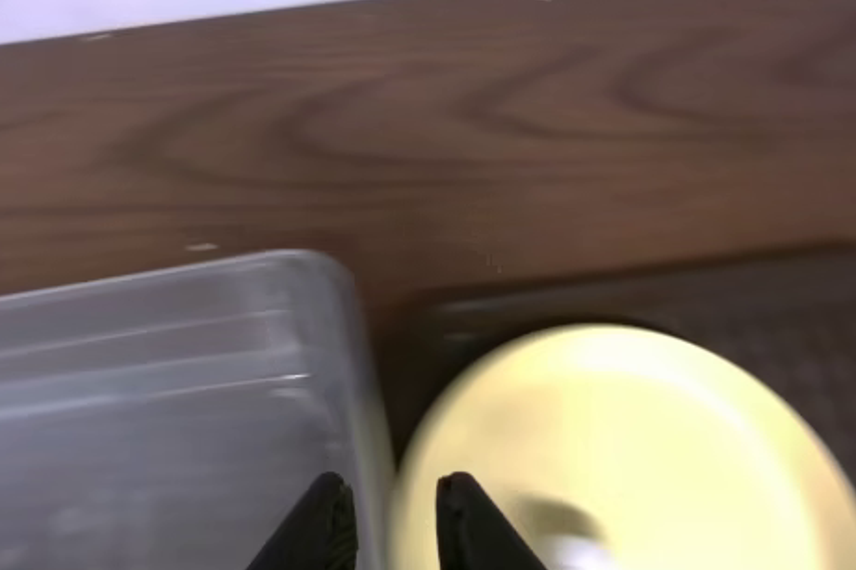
Along the tool axis, the brown tray near 843,320 sits beyond the tool tip by one hundred ninety millimetres.
